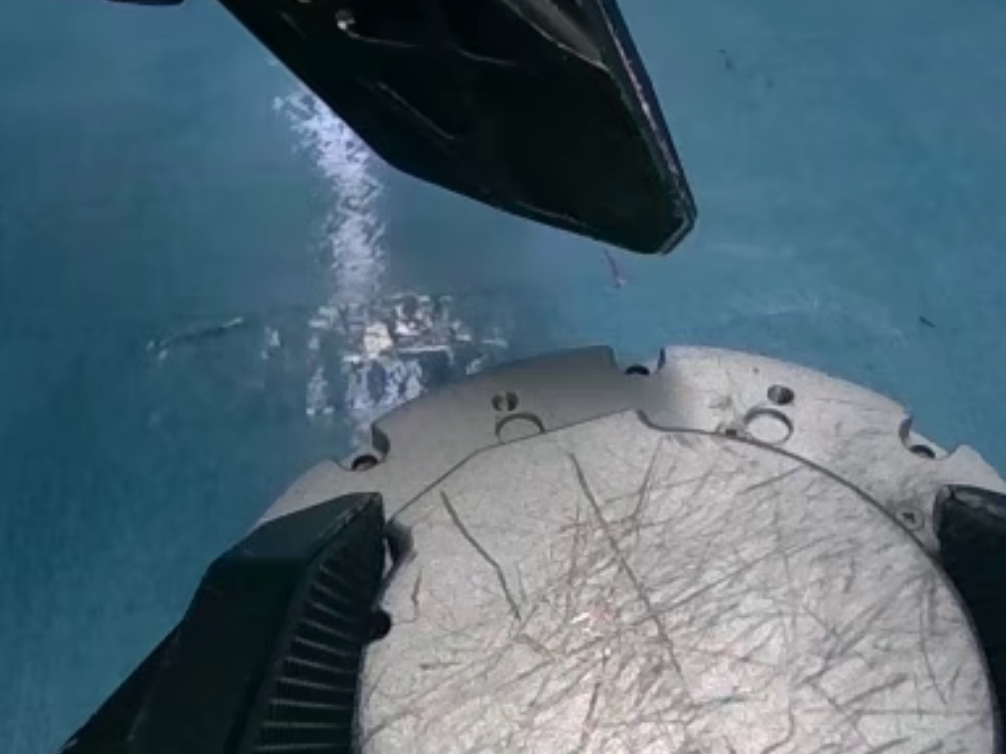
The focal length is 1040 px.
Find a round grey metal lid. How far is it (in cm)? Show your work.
Location: (677, 713)
Opposite edges: (360, 717), (993, 734)
Span in the image = √((993 - 360)² + (734 - 717)²) = 633 px
Actual span ≈ 5.1 cm
Distance = focal length × actual span / span in the image = 1040 × 5.1 / 633 = 8.4 cm
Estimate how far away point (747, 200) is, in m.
0.232
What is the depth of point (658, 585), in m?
0.095
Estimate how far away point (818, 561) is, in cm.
9.6
